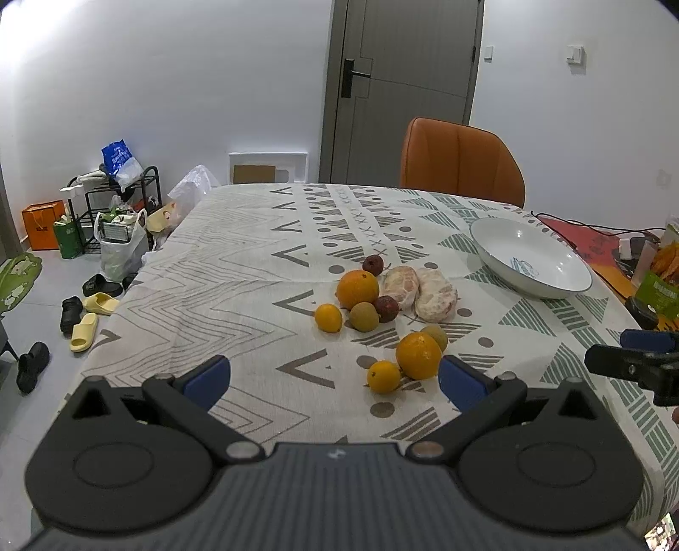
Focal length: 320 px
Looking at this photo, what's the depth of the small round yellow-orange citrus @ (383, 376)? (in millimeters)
I'd say 225 mm.
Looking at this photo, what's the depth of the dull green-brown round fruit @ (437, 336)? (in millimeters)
I'd say 263 mm.
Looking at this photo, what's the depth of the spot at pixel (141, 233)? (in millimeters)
I'd say 1438 mm.
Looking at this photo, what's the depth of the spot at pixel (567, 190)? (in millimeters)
I'd say 978 mm.
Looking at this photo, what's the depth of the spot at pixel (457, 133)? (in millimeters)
I'd say 887 mm.
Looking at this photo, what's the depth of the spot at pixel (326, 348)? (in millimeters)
I'd say 266 mm.
